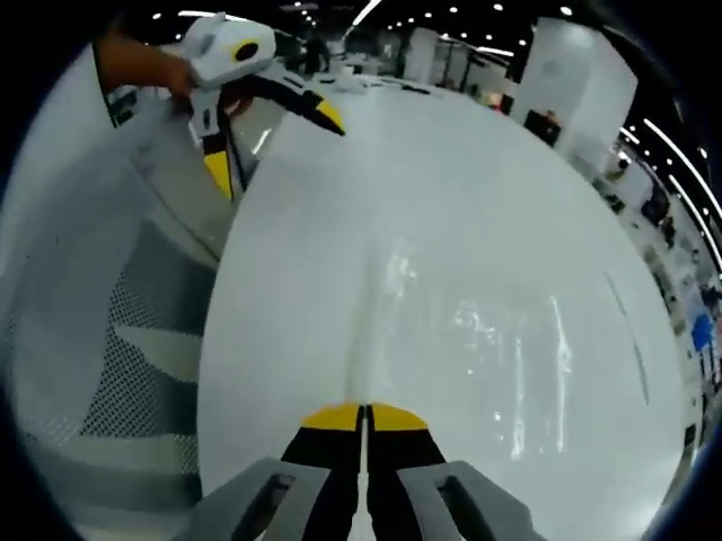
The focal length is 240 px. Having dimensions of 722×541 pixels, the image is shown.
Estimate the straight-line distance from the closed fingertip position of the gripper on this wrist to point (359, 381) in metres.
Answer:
0.026

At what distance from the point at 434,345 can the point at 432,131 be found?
495mm

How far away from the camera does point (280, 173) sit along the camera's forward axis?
273mm

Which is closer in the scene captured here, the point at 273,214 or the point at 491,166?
the point at 273,214

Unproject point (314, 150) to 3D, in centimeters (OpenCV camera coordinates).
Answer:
(-7.3, -20.8, 31.7)

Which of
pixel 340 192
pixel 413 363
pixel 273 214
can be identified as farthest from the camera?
pixel 340 192

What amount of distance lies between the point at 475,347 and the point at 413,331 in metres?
0.053

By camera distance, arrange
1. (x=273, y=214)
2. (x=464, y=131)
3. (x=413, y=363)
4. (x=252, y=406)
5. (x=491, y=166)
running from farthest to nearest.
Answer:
(x=464, y=131), (x=491, y=166), (x=273, y=214), (x=413, y=363), (x=252, y=406)

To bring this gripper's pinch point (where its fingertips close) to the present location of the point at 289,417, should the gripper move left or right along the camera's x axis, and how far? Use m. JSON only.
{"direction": "left", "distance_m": 0.057}

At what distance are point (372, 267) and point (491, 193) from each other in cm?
25.3

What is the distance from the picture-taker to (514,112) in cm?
164.6

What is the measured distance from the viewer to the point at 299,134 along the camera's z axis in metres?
0.353

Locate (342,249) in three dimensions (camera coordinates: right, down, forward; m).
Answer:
(-0.017, -0.033, 0.209)

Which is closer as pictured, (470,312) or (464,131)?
(470,312)

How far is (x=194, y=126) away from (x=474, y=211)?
329mm

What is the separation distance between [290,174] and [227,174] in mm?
119

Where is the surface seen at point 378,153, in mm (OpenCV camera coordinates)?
(26, -205, 327)

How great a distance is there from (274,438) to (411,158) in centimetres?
38.9

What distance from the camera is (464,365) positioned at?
0.159 meters

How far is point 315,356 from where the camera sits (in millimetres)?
155

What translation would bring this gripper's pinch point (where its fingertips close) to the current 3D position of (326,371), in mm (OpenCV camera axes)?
(-35, 1, 23)

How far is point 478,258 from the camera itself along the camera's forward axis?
22.4cm

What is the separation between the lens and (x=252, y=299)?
17.2cm

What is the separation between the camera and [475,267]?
21.6cm

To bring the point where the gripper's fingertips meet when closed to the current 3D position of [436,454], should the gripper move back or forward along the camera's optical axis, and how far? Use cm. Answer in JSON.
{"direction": "back", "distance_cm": 6.7}

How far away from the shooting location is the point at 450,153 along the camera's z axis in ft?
1.224

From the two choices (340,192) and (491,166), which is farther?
(491,166)
